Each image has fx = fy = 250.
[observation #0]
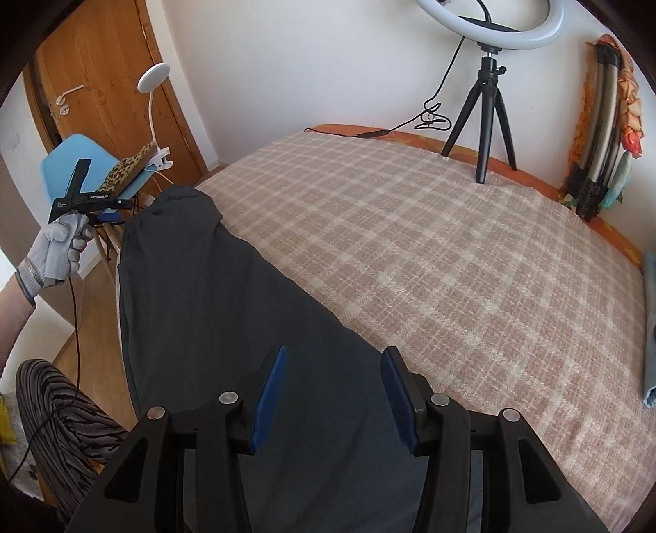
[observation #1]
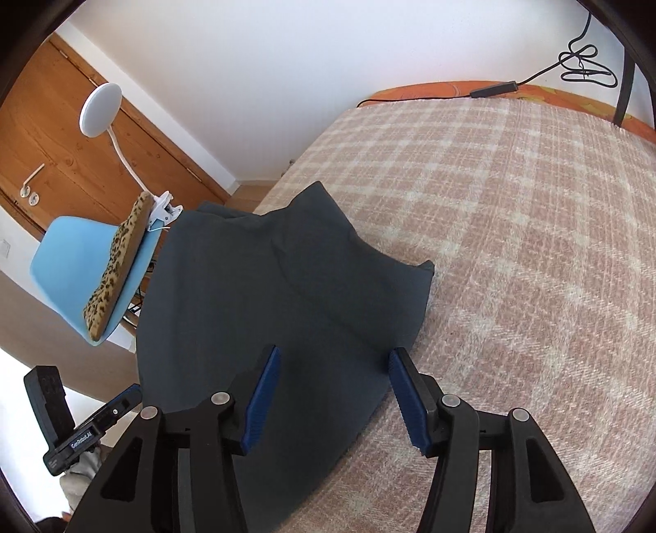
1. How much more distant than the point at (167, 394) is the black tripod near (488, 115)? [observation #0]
6.8 centimeters farther.
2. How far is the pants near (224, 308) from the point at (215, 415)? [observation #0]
Close to 16.8 centimeters.
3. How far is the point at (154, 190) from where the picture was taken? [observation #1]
Estimated at 95.2 centimeters.
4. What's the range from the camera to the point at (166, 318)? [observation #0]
That's 23.0 centimeters.
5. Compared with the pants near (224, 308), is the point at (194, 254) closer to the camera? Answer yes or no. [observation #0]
no
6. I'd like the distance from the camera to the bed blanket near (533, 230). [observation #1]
Somewhere near 11.4 centimeters.
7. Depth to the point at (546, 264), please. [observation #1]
About 10.2 centimeters.
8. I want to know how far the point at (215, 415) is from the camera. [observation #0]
6.6 centimeters from the camera.
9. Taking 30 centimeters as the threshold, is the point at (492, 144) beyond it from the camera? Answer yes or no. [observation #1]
no
